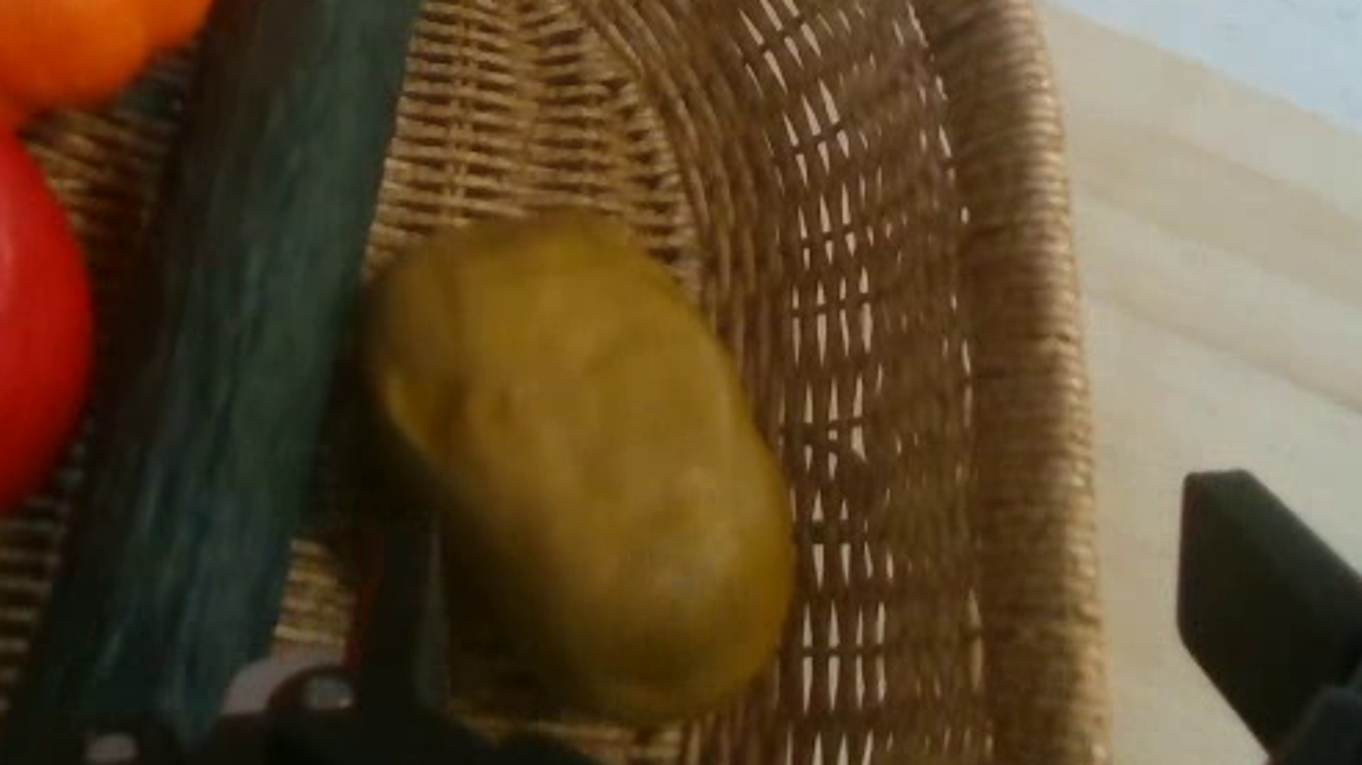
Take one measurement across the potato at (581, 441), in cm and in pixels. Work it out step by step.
Actual span ~ 8.8 cm
Opposite edges: (467, 230), (720, 699)
Span in the image = sqrt((720 - 467)**2 + (699 - 230)**2) = 533 px
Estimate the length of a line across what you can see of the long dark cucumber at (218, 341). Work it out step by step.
Actual span ~ 3.2 cm
Opposite edges: (146, 320), (331, 375)
Span in the image = sqrt((331 - 146)**2 + (375 - 320)**2) = 193 px
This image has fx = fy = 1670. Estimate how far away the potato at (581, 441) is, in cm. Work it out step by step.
Depth = focal length * actual span / span in the image = 1670 * 8.8 / 533 = 27.6 cm
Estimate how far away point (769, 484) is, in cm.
26.8
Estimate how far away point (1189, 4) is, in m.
0.42
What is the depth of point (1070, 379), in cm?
26.6
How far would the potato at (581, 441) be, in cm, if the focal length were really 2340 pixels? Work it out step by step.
Depth = focal length * actual span / span in the image = 2340 * 8.8 / 533 = 38.6 cm
